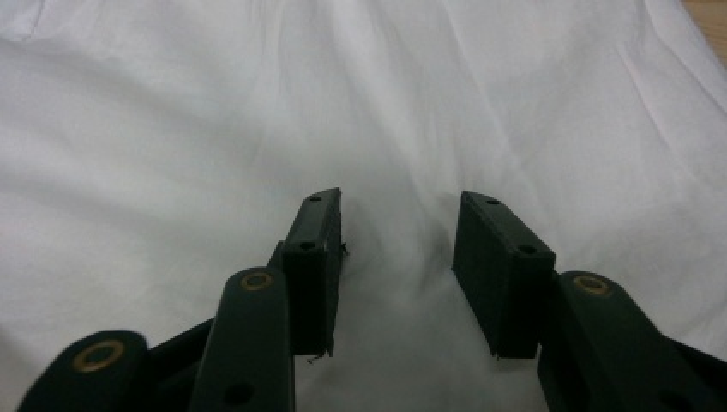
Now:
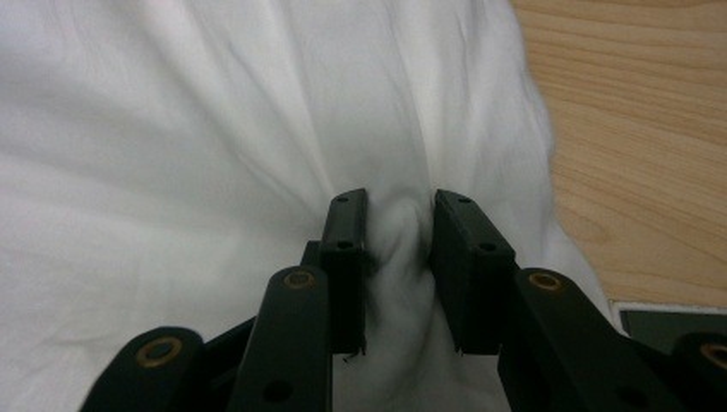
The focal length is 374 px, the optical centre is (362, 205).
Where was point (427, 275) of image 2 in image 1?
moved
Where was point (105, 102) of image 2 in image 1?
hidden
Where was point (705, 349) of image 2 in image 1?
on the gripper
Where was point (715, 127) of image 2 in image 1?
out of view
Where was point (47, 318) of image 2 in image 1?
out of view
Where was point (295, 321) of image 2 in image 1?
on the gripper
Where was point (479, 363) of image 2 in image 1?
moved
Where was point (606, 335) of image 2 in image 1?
on the gripper
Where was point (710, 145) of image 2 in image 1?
out of view
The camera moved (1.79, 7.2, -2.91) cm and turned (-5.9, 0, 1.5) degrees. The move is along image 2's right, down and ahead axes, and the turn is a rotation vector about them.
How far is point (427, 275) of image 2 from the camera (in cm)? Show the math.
Match in image 1: it moved, so can't triangulate
Depth by eye: about 9.5 cm
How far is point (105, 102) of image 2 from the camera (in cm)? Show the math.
Match in image 1: hidden, so can't triangulate
Depth by eye: about 12.2 cm
